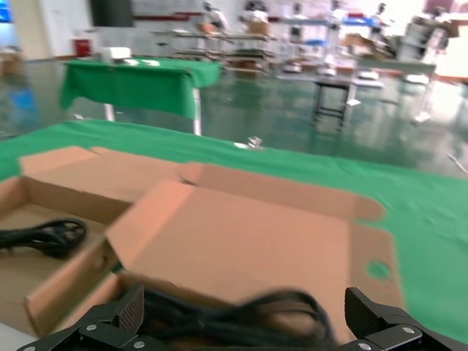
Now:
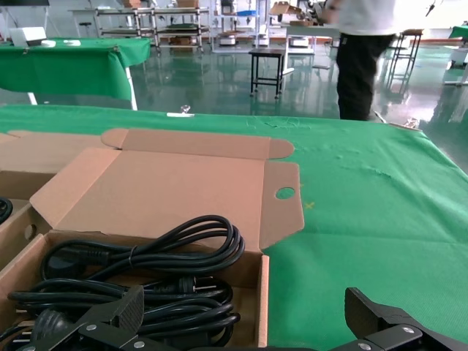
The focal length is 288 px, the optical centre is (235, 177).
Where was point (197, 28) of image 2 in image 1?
[263, 53]
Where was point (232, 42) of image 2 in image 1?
[296, 69]
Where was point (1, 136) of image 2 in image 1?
[85, 152]
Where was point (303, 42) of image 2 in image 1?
[370, 74]
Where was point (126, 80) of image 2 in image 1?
[193, 100]
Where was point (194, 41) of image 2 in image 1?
[258, 66]
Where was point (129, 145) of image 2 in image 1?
[203, 181]
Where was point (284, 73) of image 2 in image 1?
[349, 105]
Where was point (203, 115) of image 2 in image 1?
[273, 151]
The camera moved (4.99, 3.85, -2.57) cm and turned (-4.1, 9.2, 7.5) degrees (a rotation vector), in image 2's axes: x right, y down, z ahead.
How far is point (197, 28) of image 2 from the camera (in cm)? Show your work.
Match in image 1: (263, 53)
Lens distortion: small
With the camera's turn undone = (263, 53) rotated by (4.1, -9.2, -7.5) degrees = (198, 28)
Shift in x = 198 - 197 = 1 px, too small to triangulate
Depth by eye: about 507.2 cm
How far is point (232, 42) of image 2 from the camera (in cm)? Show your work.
Match in image 1: (296, 69)
Lens distortion: small
With the camera's turn undone = (296, 69) rotated by (4.1, -9.2, -7.5) degrees = (234, 43)
Shift in x = 234 - 232 = 2 px, too small to triangulate
Depth by eye: about 507.9 cm
